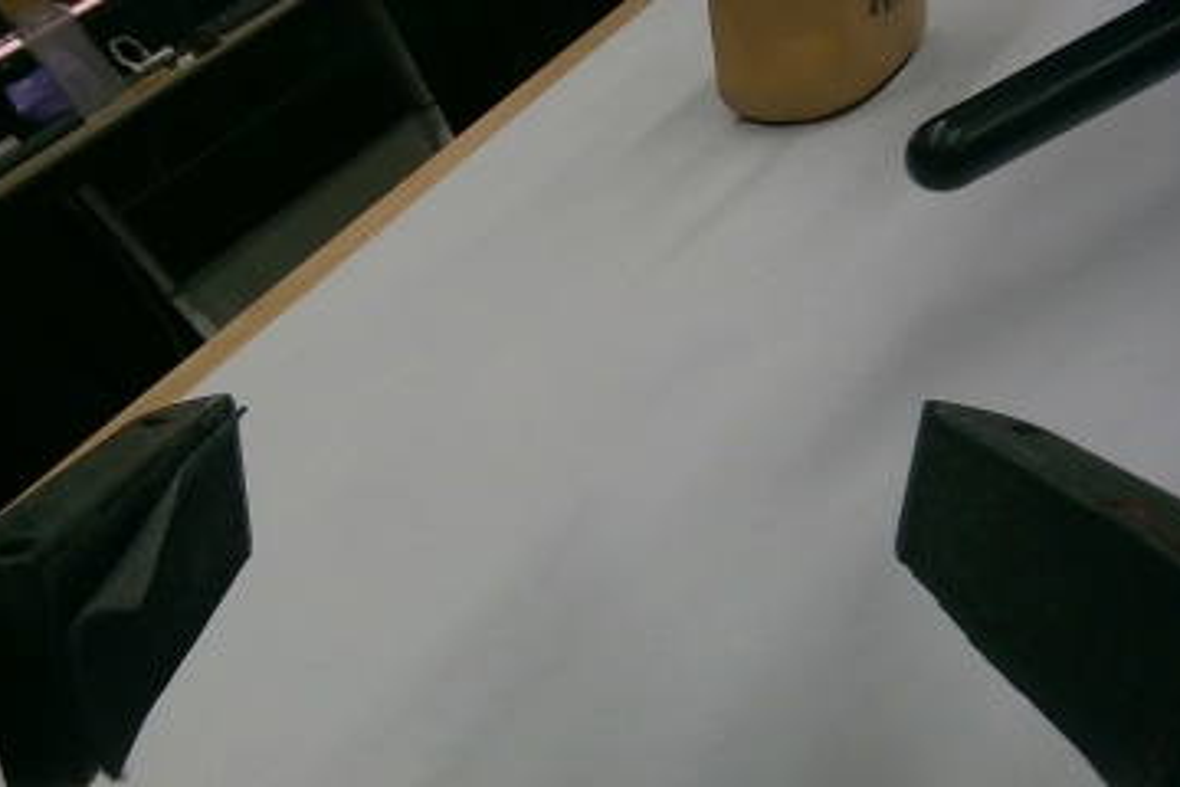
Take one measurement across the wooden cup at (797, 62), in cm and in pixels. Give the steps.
True size ≈ 7.0 cm
Opposite edges: (716, 62), (906, 62)
Size in the image = 906 - 716 = 190 px
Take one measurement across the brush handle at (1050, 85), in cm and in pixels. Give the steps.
True size ≈ 1.1 cm
Opposite edges: (1037, 59), (1072, 125)
Size in the image = sqrt((1072 - 1037)^2 + (125 - 59)^2) = 75 px
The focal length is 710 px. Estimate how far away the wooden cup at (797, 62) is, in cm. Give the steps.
Distance = focal length * true size / size in the image = 710 * 7.0 / 190 = 26.2 cm
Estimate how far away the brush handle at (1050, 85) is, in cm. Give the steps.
Distance = focal length * true size / size in the image = 710 * 1.1 / 75 = 10.4 cm
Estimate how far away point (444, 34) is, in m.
1.708
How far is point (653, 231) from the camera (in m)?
0.276
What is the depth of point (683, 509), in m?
0.177
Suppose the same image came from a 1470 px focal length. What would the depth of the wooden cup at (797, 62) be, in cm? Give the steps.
Distance = focal length * true size / size in the image = 1470 * 7.0 / 190 = 54.2 cm
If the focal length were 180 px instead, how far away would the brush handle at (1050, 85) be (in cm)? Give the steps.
Distance = focal length * true size / size in the image = 180 * 1.1 / 75 = 2.6 cm
